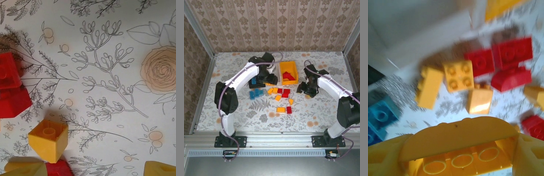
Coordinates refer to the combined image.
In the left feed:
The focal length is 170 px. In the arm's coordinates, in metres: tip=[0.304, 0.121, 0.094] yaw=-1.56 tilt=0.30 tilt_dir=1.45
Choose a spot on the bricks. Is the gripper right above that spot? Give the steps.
Bricks: at (48, 139)
Where the gripper would land: (119, 108)
Offset right in the image ≈ -0.063 m
Offset up in the image ≈ -0.027 m
Image right, in the arm's axes = (cos(yaw), sin(yaw)) = (cos(-1.56), sin(-1.56)) = (0.011, -1.000)
Image up, in the arm's axes = (-sin(yaw), cos(yaw)) = (1.000, 0.011)
Move = offset right × image right + offset up × image up = -0.063 × (0.011, -1.000) + (-0.027) × (1.000, 0.011) = (-0.028, 0.063) m
Goal = tip + move = (0.304, 0.121) + (-0.028, 0.063) = (0.276, 0.184) m
Distance to move = √((-0.028)² + 0.063²) = 0.069 m
Lined up (within 0.02 m)? 0.069 ≥ 0.02, so no
